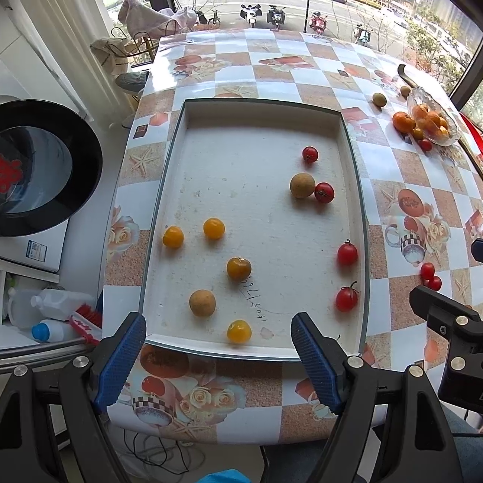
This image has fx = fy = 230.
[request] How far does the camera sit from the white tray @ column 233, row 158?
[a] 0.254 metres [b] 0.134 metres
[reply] [a] 0.254 metres
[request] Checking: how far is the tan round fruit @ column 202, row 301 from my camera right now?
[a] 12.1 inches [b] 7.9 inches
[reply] [b] 7.9 inches
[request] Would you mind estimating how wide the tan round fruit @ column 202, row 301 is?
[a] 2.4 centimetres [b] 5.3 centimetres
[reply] [a] 2.4 centimetres
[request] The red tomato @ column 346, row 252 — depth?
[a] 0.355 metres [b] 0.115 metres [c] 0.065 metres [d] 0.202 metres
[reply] [d] 0.202 metres
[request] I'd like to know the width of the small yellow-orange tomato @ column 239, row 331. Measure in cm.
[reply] 2.2 centimetres
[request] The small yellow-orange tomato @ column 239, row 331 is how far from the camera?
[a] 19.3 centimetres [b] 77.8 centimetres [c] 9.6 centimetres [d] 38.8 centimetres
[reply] [a] 19.3 centimetres
